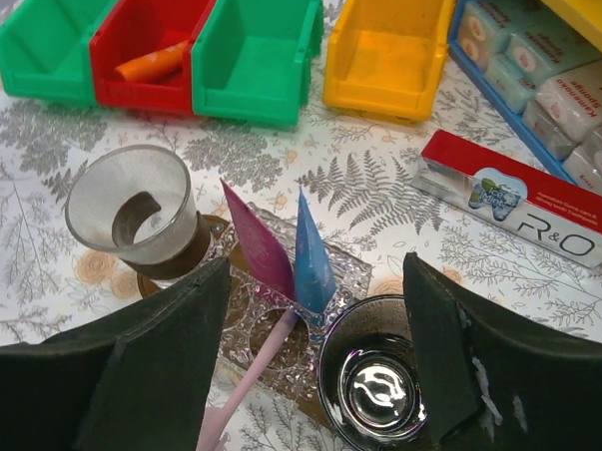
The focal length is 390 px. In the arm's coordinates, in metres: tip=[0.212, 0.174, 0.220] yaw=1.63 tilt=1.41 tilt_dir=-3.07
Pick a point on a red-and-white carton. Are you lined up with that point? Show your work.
Red-and-white carton: at (546, 211)
Going straight down, the gripper lands at: (327, 334)
Offset right in the picture ≈ 0.188 m
Offset up in the picture ≈ 0.118 m
Picture right, in the arm's axes = (cos(yaw), sin(yaw)) = (cos(1.63), sin(1.63)) = (-0.059, 0.998)
Picture up, in the arm's axes = (-sin(yaw), cos(yaw)) = (-0.998, -0.059)
Move = offset right * picture right + offset up * picture up = 0.188 * (-0.059, 0.998) + 0.118 * (-0.998, -0.059) = (-0.129, 0.181) m
Target = tip + move = (0.212, 0.174) + (-0.129, 0.181) = (0.083, 0.355) m
Length of the move = sqrt((-0.129)^2 + 0.181^2) = 0.222 m
Lined up (within 0.02 m)? 0.222 >= 0.02, so no
